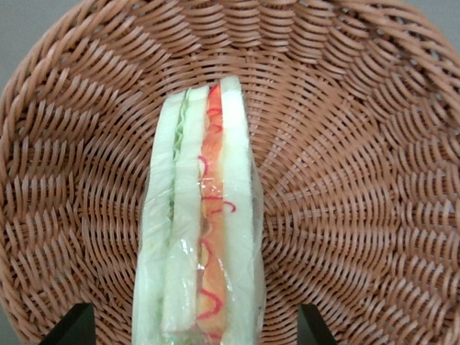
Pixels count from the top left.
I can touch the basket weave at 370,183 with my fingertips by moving 11 cm right, 5 cm up and 7 cm forward.
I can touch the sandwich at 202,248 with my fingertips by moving 0 cm right, 4 cm up and 2 cm back.
